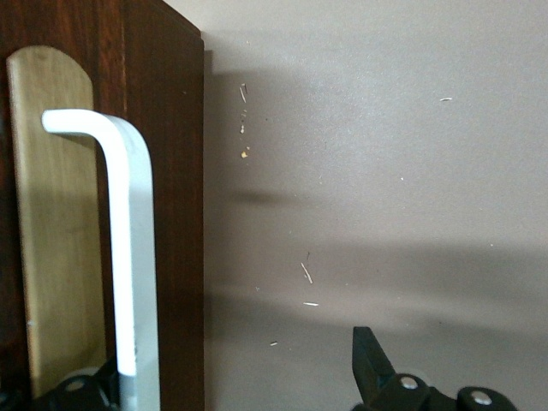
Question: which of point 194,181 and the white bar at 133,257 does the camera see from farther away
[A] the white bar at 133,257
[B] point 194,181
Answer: [B] point 194,181

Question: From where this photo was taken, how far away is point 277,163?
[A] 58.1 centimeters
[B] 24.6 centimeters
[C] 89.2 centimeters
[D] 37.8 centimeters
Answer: [B] 24.6 centimeters

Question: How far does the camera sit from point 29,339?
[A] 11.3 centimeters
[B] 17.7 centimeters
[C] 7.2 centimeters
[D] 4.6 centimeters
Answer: [A] 11.3 centimeters

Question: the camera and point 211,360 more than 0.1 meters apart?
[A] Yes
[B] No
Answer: [A] Yes

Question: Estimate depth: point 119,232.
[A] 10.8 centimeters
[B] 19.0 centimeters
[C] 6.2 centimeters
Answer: [A] 10.8 centimeters

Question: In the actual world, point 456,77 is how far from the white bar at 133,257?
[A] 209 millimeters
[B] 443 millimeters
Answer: [A] 209 millimeters

